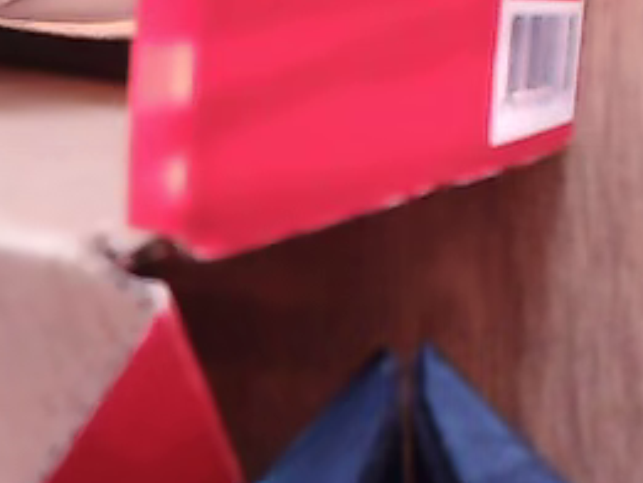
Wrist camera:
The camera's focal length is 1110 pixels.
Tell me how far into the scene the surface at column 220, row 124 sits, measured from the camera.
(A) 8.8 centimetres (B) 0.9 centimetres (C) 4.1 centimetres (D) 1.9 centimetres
(A) 8.8 centimetres

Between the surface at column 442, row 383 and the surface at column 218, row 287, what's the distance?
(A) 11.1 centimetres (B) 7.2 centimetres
(A) 11.1 centimetres

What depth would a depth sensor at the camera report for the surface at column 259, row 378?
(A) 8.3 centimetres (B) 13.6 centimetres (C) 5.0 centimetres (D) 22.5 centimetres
(D) 22.5 centimetres

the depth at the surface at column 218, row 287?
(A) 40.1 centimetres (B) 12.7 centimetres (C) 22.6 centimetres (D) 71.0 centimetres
(C) 22.6 centimetres

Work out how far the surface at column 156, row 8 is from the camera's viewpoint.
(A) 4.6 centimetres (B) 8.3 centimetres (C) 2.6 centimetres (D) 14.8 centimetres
(B) 8.3 centimetres

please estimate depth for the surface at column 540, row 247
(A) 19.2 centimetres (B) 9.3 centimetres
(A) 19.2 centimetres

